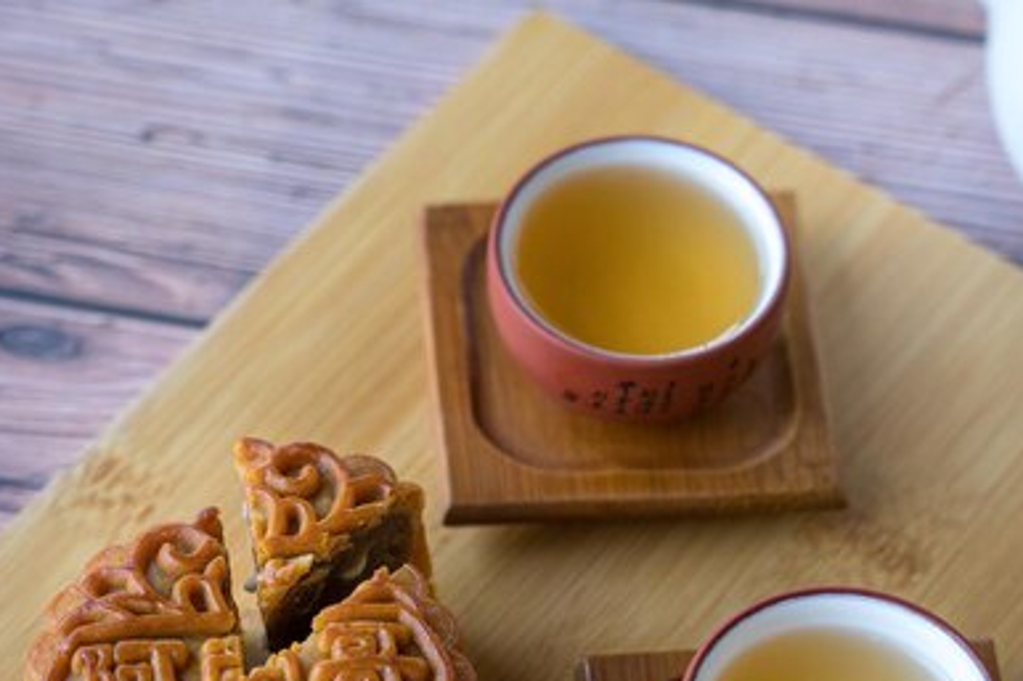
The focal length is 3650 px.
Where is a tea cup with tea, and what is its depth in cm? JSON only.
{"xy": [637, 276], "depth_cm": 71.1}
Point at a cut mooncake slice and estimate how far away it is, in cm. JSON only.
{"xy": [322, 528], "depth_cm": 64.6}
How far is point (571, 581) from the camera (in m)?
0.694
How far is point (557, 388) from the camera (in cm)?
69.3
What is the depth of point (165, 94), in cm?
79.9
